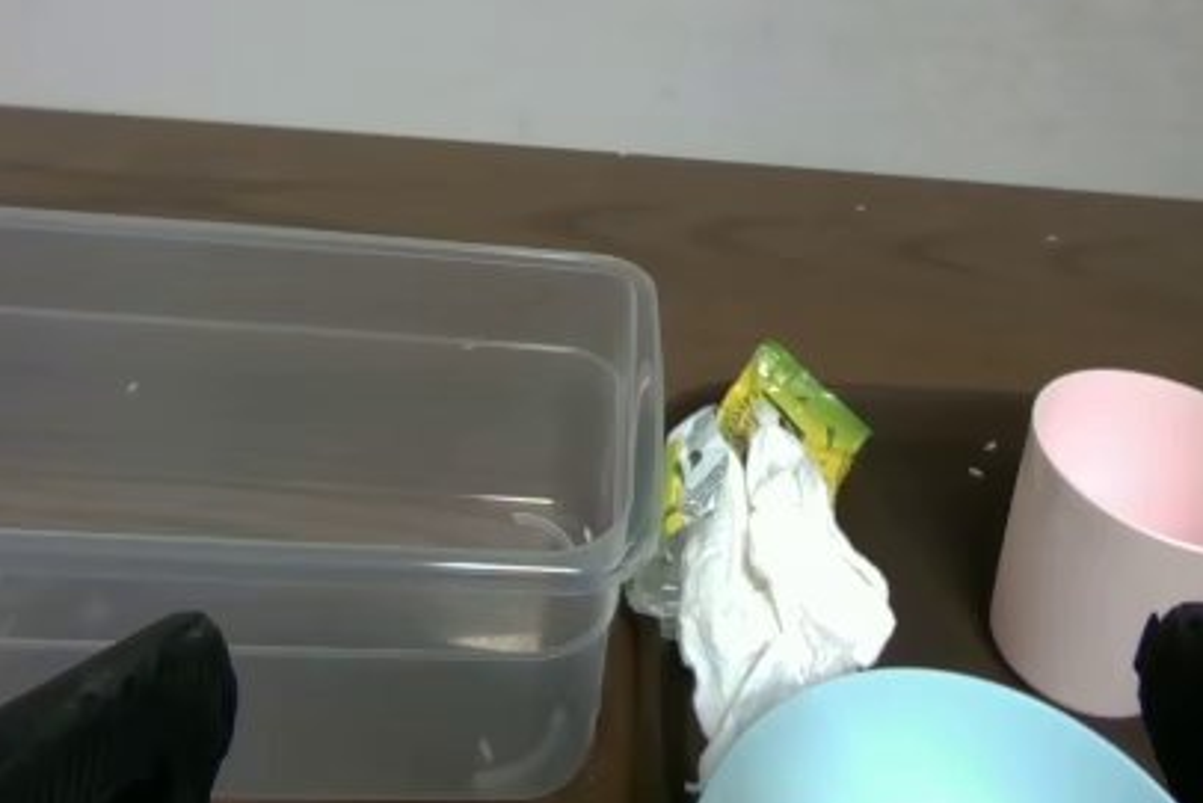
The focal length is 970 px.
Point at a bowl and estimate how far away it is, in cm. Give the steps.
Position in the image: (940, 762)
Opposite edges: (724, 758), (1127, 758)
Span in the image = 1127 − 724 = 403 px
Real span ≈ 9.5 cm
Depth = focal length × real span ÷ span in the image = 970 × 9.5 ÷ 403 = 22.9 cm
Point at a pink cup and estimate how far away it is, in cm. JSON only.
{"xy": [1145, 537], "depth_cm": 23.7}
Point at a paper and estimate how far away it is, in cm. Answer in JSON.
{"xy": [771, 600], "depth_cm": 27.3}
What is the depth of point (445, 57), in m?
0.57
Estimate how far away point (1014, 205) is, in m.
0.62
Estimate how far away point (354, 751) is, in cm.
23.5
